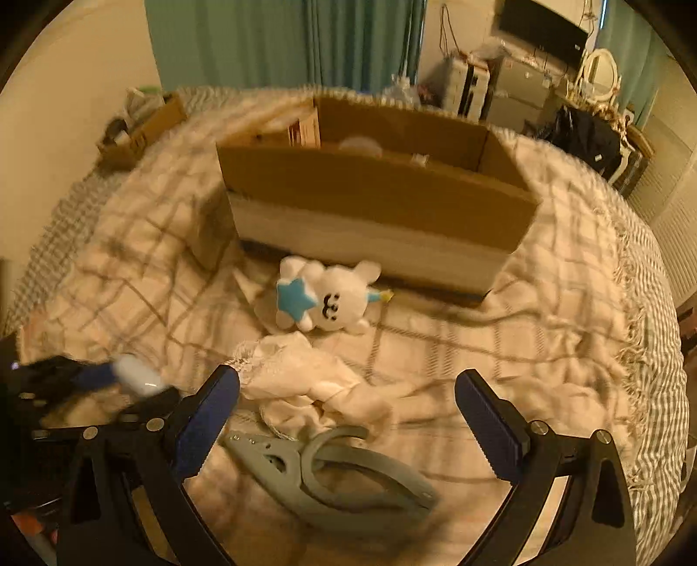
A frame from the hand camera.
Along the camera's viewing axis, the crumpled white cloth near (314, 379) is 15.2 cm out.
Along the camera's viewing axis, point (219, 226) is 27.0 cm out.
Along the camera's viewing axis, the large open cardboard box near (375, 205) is 15.6 cm out.
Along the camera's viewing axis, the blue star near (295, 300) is 17.4 cm out.
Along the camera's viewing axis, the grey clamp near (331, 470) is 12.7 cm out.
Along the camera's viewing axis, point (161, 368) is 18.1 cm out.
